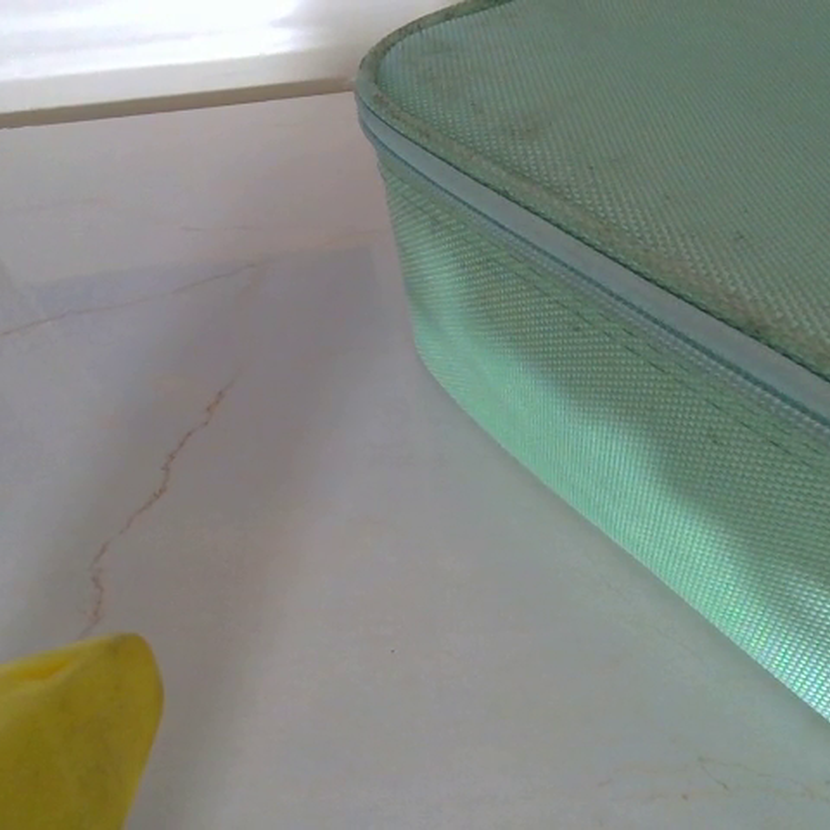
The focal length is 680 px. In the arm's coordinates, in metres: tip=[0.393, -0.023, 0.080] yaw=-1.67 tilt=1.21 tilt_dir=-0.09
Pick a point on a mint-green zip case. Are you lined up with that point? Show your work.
Mint-green zip case: pixel (709, 260)
Spot straight below the gripper: (510, 798)
Gap right in the picture: about 0.038 m
Gap up in the picture: about 0.057 m
Picture right, in the arm's axes = (cos(yaw), sin(yaw)) = (cos(-1.67), sin(-1.67)) = (-0.099, -0.995)
Picture up, in the arm's axes = (-sin(yaw), cos(yaw)) = (0.995, -0.099)
Move = gap right * picture right + gap up * picture up = 0.038 * (-0.099, -0.995) + 0.057 * (0.995, -0.099) = (0.053, -0.043) m
New position = tip + move = (0.393, -0.023) + (0.053, -0.043) = (0.446, -0.066) m
Distance to move = sqrt(0.053^2 + (-0.043)^2) = 0.068 m
Lined up (within 0.02 m)? 0.068 >= 0.02, so no
